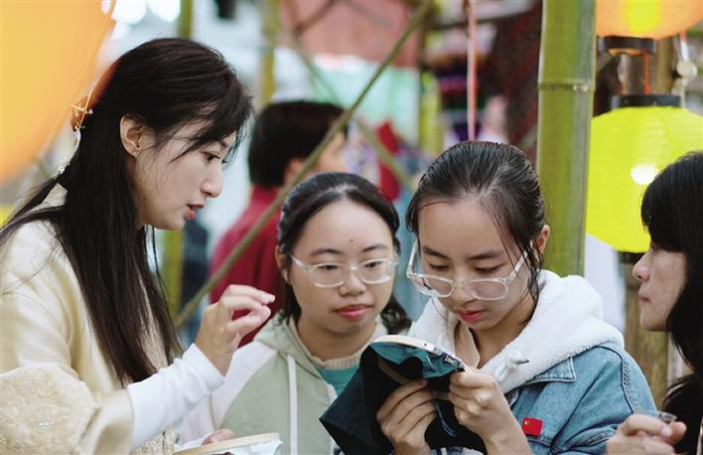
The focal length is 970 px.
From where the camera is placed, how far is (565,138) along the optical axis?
2.45 meters

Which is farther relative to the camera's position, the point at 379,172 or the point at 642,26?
the point at 379,172

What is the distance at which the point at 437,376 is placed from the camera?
71.6 inches

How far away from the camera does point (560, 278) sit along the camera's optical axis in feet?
7.02

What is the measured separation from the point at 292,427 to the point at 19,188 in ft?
10.8

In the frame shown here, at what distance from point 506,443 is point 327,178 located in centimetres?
123

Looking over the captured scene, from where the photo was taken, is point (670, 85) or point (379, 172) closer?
point (670, 85)

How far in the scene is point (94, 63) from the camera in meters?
2.78

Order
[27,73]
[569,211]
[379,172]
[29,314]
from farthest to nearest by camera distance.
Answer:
[379,172] → [27,73] → [569,211] → [29,314]

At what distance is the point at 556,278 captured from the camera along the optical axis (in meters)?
2.13

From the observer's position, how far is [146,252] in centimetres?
229

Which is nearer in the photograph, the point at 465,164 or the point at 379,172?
the point at 465,164

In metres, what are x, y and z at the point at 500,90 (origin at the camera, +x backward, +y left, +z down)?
(-6.00, -0.93, -0.85)

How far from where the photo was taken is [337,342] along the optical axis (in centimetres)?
275

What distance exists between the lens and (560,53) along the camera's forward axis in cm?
245

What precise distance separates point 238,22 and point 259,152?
355 centimetres

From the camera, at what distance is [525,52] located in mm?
5707

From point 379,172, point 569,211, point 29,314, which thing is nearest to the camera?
point 29,314

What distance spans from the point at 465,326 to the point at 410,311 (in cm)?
327

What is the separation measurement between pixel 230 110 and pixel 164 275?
2.03 meters

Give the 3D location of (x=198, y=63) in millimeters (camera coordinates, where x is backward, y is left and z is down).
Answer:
(-2166, 343, -367)

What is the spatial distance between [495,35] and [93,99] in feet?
13.5

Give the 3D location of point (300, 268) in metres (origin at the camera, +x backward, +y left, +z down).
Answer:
(-2.69, 0.14, 0.11)
